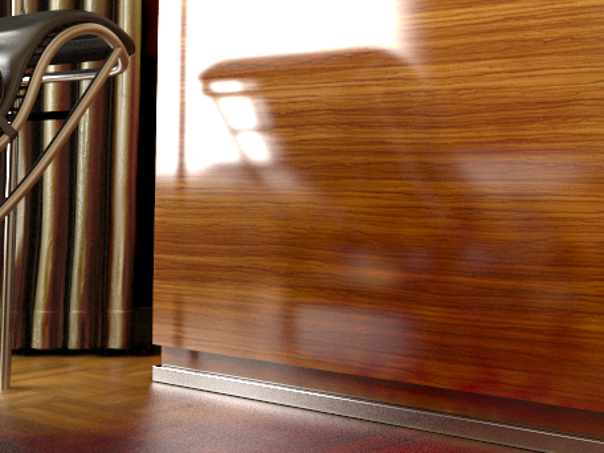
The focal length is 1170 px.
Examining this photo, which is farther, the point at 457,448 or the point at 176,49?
the point at 176,49

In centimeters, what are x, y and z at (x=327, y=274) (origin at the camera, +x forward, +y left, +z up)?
(244, -5, -10)

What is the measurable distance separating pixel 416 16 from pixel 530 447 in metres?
0.82

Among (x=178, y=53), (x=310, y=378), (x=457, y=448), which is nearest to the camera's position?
(x=457, y=448)

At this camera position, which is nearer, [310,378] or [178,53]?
[310,378]

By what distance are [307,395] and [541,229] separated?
0.67 metres

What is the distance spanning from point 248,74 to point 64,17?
0.52m

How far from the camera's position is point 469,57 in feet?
7.16

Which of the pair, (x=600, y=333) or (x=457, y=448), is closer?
(x=600, y=333)

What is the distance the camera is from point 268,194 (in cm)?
255

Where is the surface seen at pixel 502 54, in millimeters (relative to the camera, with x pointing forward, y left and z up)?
(2134, -371, 313)

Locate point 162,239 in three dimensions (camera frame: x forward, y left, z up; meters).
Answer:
(2.78, 0.32, -0.03)

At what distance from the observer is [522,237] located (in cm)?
213

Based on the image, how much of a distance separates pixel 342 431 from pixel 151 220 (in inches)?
50.9

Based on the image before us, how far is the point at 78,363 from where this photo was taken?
3085mm

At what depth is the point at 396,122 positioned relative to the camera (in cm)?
231

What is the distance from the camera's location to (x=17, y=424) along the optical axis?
2.39 meters

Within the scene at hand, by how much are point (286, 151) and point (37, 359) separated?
1036 millimetres

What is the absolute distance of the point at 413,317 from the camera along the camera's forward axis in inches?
90.5

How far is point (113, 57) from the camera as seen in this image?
2258mm

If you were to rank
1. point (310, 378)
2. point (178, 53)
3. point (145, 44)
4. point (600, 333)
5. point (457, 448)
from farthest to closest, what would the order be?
1. point (145, 44)
2. point (178, 53)
3. point (310, 378)
4. point (457, 448)
5. point (600, 333)

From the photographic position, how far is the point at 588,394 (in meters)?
2.06

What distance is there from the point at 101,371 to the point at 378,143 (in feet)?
3.38
